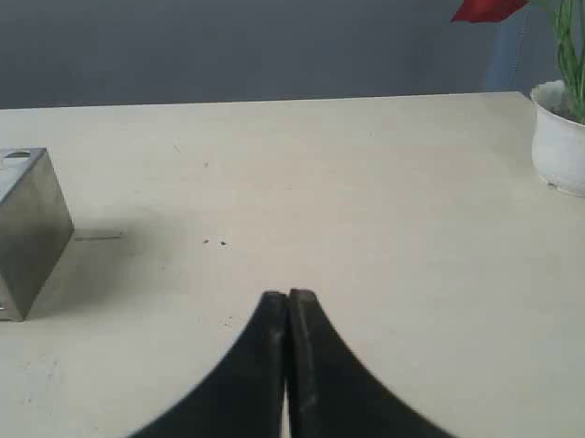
the white pot at (x=563, y=136) depth value	44.1 cm
the spot at (x=508, y=280) depth from viewpoint	36.9 cm
deeper object, the spot at (x=307, y=143) vs the spot at (x=267, y=208)	the spot at (x=307, y=143)
the spot at (x=63, y=149) / the white pot at (x=563, y=136) distance	53.5 cm
lens-to-spot at (x=109, y=64) distance	89.4 cm
depth difference (the spot at (x=511, y=132) farther than the spot at (x=197, y=423))	50.3 cm
camera range to the spot at (x=63, y=149)	54.0 cm
true distance the spot at (x=267, y=208) to the spot at (x=508, y=280)	21.9 cm
